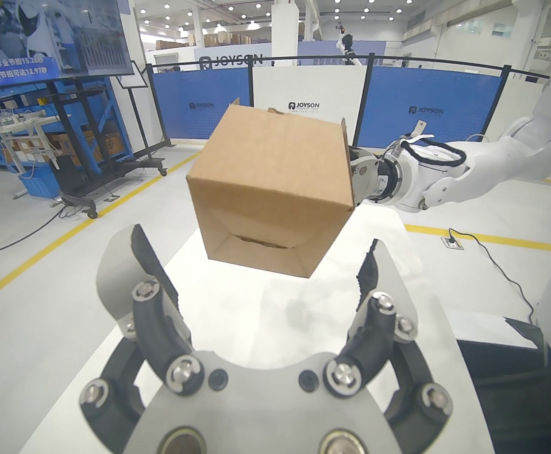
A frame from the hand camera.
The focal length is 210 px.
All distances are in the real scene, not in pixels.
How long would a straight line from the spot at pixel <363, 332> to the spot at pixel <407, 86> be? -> Approx. 3217 mm
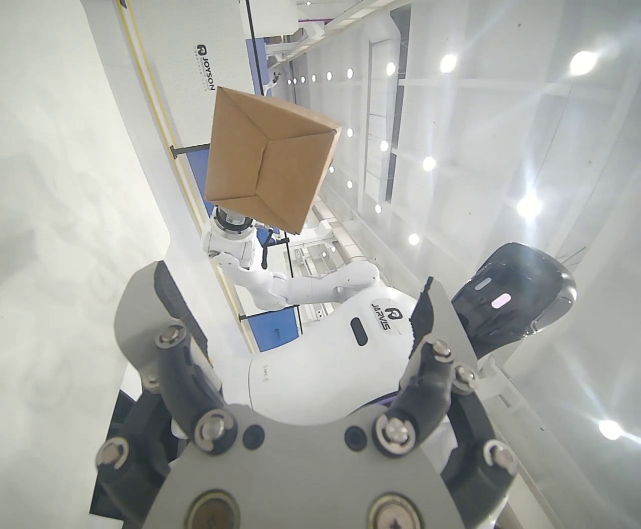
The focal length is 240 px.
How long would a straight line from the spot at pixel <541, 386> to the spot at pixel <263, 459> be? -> Approx. 4937 mm
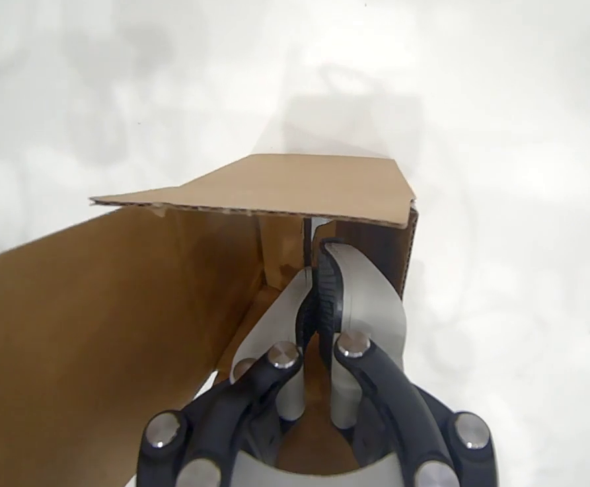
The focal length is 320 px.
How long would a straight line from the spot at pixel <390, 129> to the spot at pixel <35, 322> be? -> Approx. 156 mm
